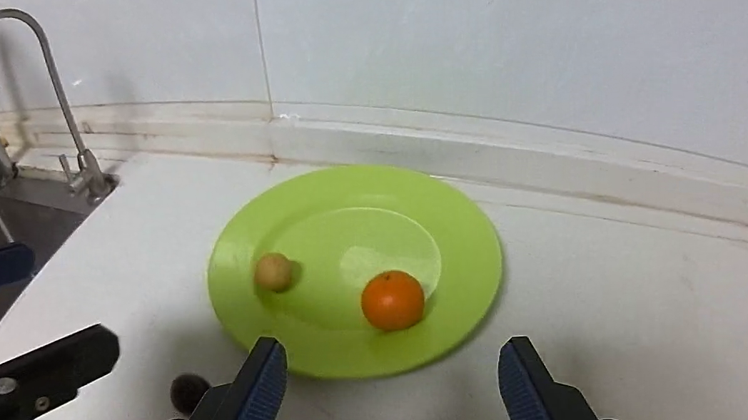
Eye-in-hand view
Q: If the green plate at [344, 223] and the small orange fruit at [392, 297] were moved into a crowded drawer, which would need the smaller clear patch, the green plate at [344, 223] or the small orange fruit at [392, 297]?
[1] the green plate [2] the small orange fruit
A: 2
Q: If you could just squeeze the small orange fruit at [392, 297] through an opening, would the green plate at [344, 223] make it through that same opening?
[1] yes [2] no
A: 2
